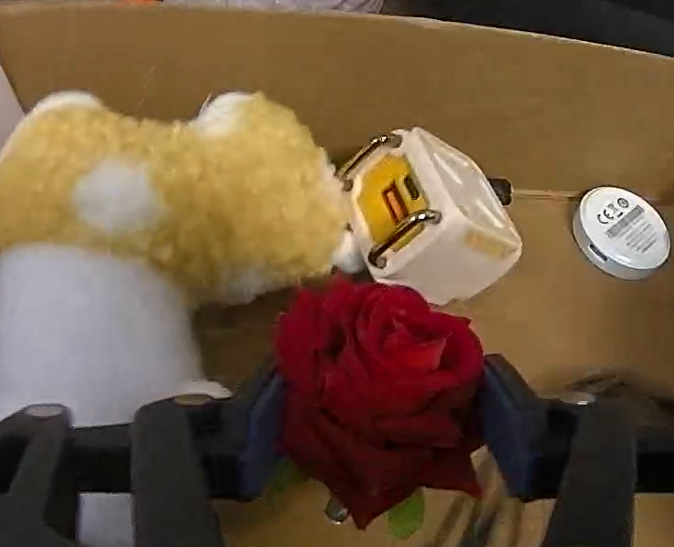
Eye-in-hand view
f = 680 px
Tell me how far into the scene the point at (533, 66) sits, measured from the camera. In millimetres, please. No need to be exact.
209

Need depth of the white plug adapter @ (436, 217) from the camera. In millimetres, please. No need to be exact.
179

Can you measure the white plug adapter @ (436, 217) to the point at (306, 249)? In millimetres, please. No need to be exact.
35

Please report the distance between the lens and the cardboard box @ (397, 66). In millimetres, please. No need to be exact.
204

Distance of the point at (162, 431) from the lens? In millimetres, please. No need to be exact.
93

